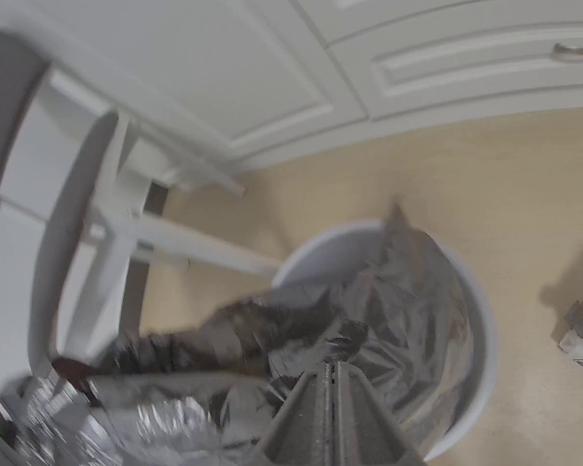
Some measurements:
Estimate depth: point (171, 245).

Approx. 309 mm

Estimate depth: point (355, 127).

Approx. 515 mm

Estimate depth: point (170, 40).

Approx. 343 mm

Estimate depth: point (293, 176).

Approx. 669 mm

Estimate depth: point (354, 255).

Approx. 277 mm

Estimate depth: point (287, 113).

Approx. 502 mm

